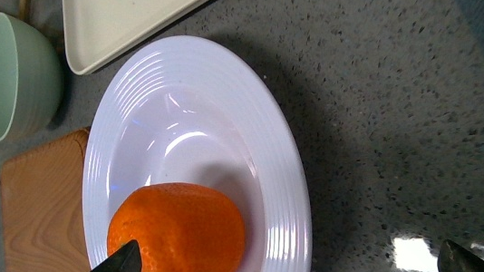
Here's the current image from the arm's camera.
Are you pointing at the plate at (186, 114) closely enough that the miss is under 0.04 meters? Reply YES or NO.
NO.
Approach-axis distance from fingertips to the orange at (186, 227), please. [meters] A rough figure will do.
About 0.06 meters.
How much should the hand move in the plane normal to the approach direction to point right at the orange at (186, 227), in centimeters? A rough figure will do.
The sideways and vertical offset from the gripper's axis to the orange at (186, 227) is 4 centimeters to the left and 4 centimeters down.
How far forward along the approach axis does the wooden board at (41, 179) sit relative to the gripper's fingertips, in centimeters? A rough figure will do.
That'd be 28 centimeters.
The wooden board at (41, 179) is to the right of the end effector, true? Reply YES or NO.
NO.
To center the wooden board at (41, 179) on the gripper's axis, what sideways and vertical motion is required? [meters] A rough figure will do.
Shift 0.26 meters to the left and 0.15 meters down.
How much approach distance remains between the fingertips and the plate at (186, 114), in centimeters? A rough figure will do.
It's 15 centimeters.
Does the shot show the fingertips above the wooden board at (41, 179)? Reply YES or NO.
NO.
